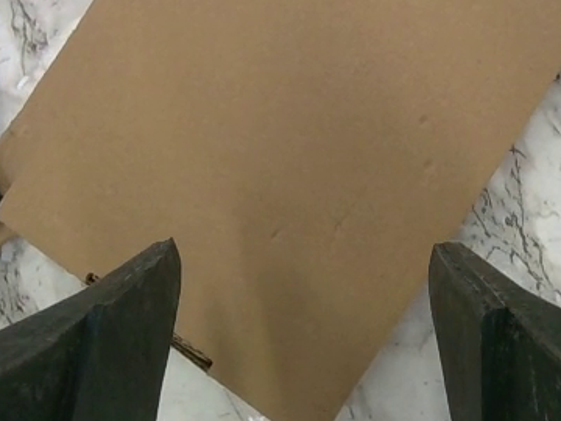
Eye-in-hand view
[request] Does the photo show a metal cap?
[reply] No
